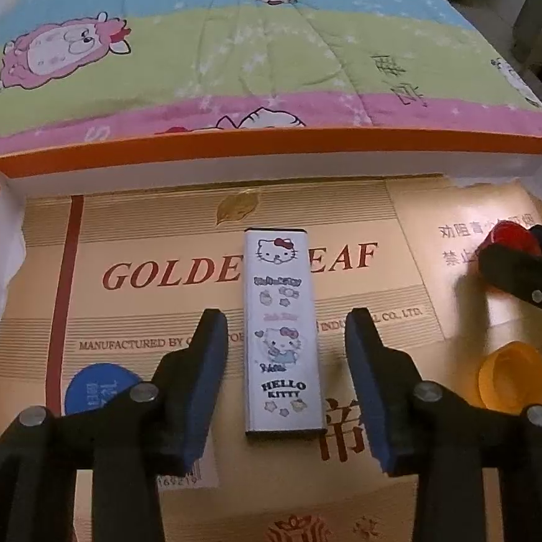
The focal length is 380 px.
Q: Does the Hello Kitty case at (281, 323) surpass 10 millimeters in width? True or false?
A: true
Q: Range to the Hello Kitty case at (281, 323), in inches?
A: 4.8 inches
